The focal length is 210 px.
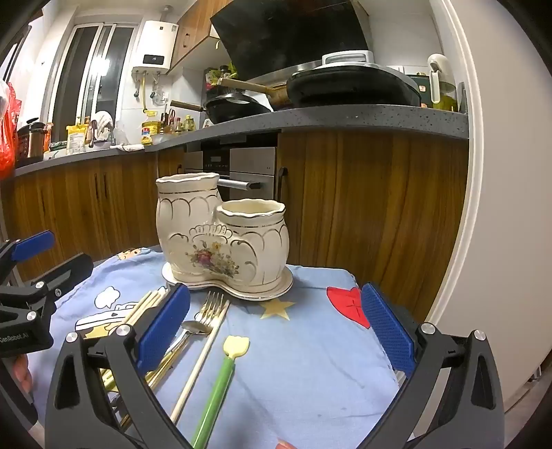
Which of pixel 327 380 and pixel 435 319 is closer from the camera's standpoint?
pixel 327 380

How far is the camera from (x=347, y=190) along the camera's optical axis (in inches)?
16.04

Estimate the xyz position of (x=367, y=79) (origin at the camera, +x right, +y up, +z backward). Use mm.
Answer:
(171, 266, -291)

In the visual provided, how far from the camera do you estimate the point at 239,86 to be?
0.61m

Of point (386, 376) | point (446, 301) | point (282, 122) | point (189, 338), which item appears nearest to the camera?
point (386, 376)

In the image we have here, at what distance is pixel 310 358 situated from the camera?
0.572ft

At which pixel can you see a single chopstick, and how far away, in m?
(200, 362), 0.159 m

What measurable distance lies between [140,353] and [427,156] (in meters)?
0.42

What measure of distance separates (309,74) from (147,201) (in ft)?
4.21

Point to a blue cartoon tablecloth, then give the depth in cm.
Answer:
[310, 345], 19.0 cm

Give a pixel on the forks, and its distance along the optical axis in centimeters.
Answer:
(210, 304), 24.8 centimeters

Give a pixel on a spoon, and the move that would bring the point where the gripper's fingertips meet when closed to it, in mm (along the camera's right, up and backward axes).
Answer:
(193,327), offset (-87, -74, -71)

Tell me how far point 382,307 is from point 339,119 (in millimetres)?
370

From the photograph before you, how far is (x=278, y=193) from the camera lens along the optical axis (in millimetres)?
527

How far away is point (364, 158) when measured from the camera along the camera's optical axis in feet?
1.20

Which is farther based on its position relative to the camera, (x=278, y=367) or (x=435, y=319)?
(x=435, y=319)

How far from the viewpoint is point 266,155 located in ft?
1.77

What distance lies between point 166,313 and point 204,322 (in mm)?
155

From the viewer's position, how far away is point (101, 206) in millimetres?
990

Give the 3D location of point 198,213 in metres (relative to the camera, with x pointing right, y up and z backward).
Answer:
(-0.085, 0.014, -0.230)

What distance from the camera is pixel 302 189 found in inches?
19.13
